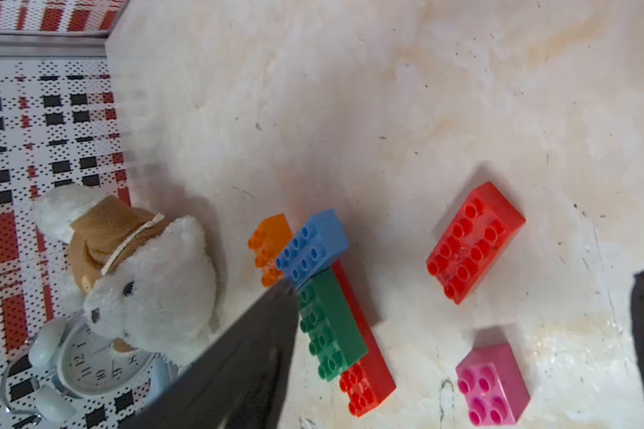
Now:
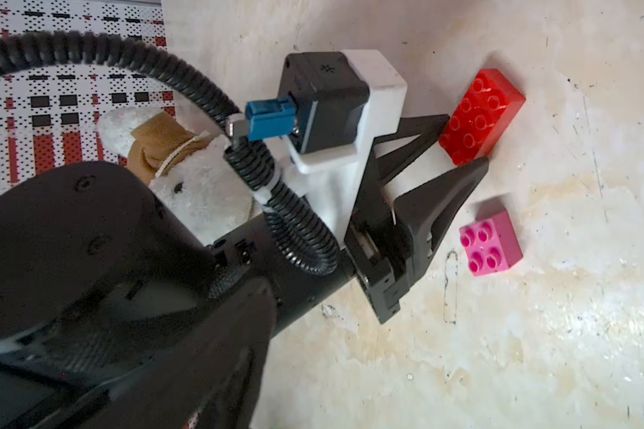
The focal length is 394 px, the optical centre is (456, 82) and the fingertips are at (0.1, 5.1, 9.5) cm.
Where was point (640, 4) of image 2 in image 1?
out of view
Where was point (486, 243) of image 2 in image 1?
[488, 392]
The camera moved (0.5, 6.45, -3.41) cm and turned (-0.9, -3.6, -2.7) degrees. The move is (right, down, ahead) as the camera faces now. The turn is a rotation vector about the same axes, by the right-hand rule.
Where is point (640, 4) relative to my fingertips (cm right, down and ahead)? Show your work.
Match in image 1: out of view, so can't triangulate
Depth by eye ~ 21.9 cm
Right of the camera ~ 10.3 cm
Down from the camera ~ -4.1 cm
From the fingertips = (right, down, depth) - fingertips = (10.3, -4.1, 21.9) - (0.1, 5.1, 9.5) = (10.2, -9.2, 12.4) cm
Between the fingers? no
